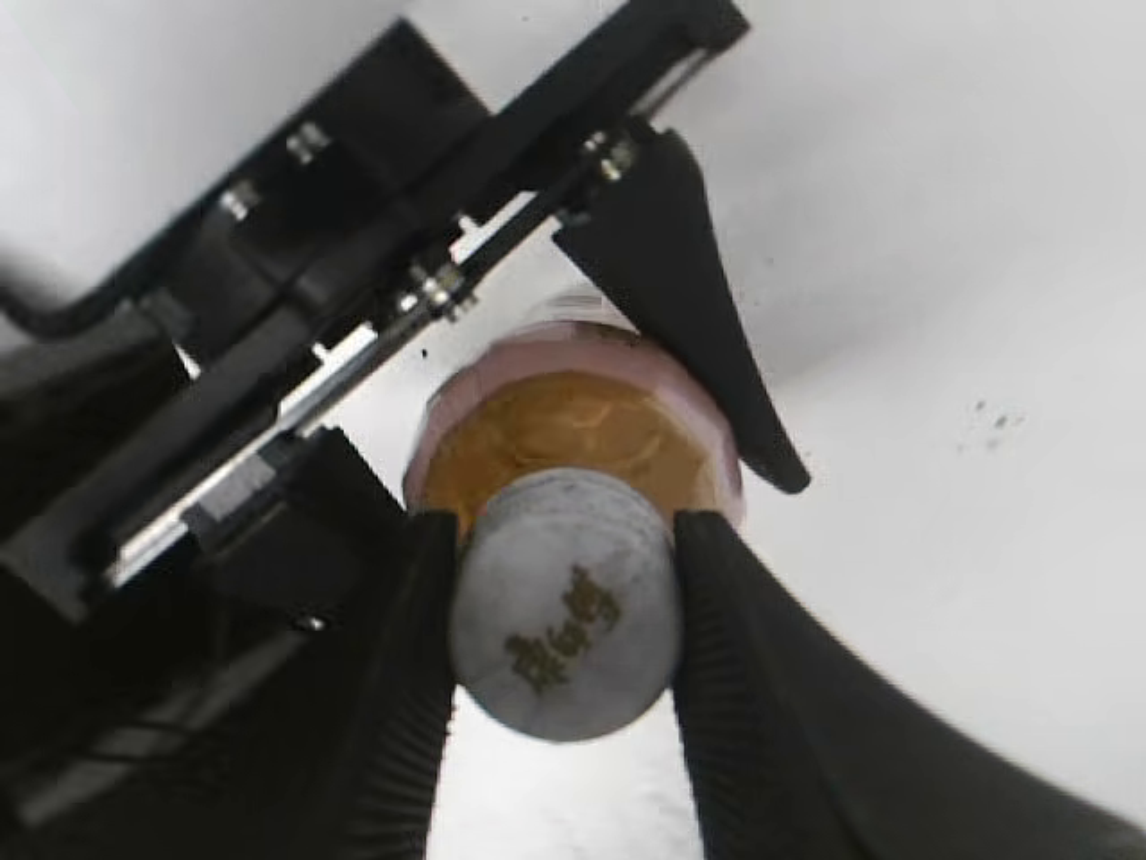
The span of the grey-white cap near column 566, row 627 from edge to edge is 27 mm.
